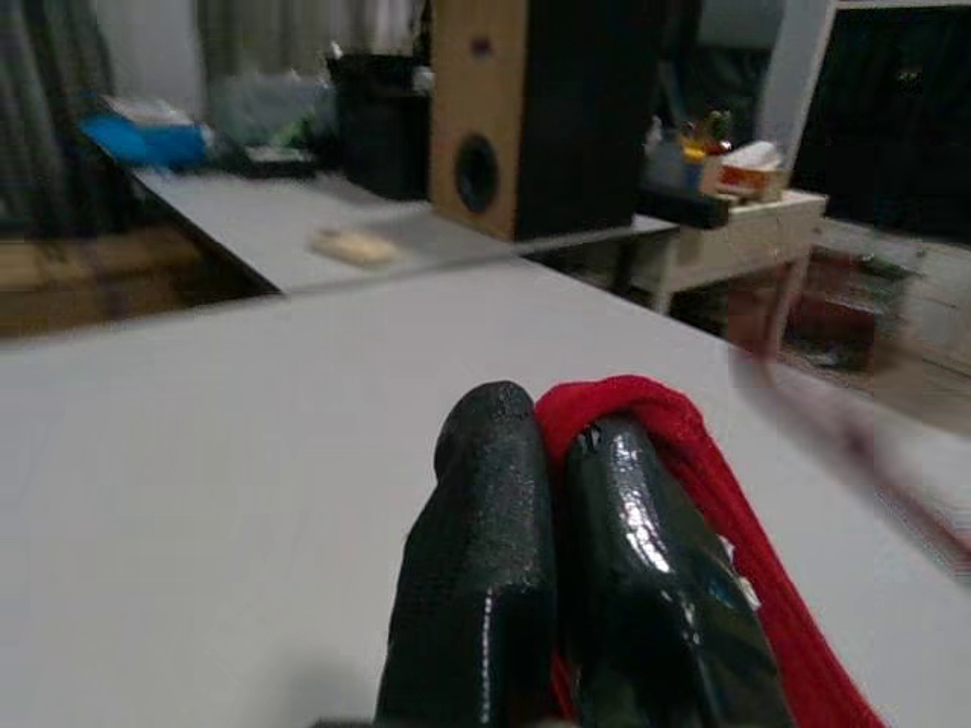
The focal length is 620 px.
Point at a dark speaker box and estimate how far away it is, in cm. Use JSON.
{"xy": [524, 106], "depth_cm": 79.9}
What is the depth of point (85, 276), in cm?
108.4
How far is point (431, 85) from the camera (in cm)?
95.0
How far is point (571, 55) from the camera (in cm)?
80.7
